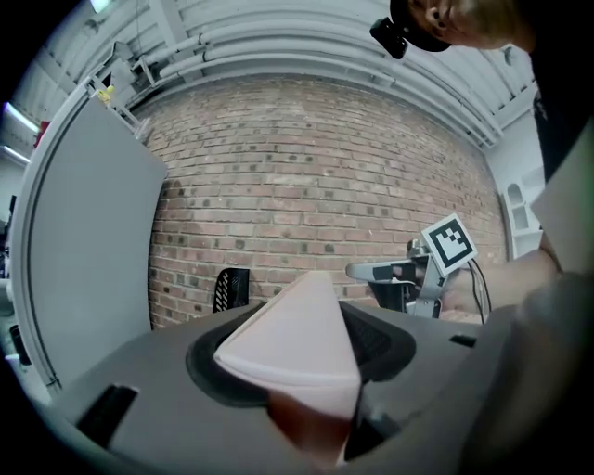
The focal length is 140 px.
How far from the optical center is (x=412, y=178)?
0.64 metres

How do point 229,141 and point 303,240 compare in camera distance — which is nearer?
point 303,240

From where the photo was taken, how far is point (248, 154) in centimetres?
59.8

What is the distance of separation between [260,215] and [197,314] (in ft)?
1.69

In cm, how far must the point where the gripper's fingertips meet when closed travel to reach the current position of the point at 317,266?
44.4

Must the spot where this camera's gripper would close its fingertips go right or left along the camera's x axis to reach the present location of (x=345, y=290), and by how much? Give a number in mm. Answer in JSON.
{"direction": "right", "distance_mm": 183}

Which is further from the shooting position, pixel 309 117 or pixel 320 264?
pixel 309 117

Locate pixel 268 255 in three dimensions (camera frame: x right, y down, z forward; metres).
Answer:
(-0.118, 0.080, 0.538)

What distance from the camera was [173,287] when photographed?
48.7cm

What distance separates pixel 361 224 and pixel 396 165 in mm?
450

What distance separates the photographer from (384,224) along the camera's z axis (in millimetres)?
588

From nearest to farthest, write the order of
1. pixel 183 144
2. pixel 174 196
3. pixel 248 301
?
pixel 248 301 < pixel 174 196 < pixel 183 144

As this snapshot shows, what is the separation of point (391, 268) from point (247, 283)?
0.49 metres

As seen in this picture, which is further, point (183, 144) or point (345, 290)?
point (183, 144)

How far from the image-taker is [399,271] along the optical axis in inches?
6.60

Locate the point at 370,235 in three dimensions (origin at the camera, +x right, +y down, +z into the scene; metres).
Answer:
(0.315, 0.000, 0.575)

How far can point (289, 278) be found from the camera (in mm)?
530

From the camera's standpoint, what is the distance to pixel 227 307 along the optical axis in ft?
1.54

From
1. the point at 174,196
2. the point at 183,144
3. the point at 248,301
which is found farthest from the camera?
the point at 183,144

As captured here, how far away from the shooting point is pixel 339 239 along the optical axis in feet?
1.85

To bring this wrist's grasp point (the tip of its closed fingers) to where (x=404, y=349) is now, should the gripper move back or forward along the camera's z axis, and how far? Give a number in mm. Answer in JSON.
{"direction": "back", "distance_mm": 64}

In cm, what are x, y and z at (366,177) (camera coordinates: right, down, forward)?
(32.8, -28.1, 61.7)

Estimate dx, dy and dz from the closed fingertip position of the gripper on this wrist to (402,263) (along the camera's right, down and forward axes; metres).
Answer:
(0.136, -0.013, 0.057)

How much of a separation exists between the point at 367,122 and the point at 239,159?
0.79m

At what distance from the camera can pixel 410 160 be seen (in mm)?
664

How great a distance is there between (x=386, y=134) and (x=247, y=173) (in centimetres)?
86.1

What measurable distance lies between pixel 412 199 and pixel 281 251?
0.73m
